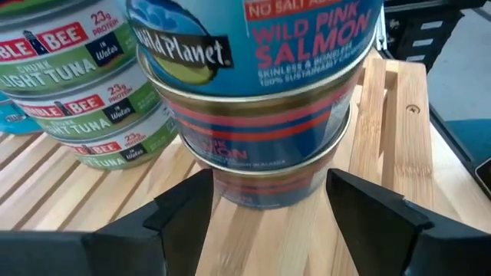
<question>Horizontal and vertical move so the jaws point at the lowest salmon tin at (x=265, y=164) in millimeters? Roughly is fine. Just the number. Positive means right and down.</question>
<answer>-3, -15</answer>
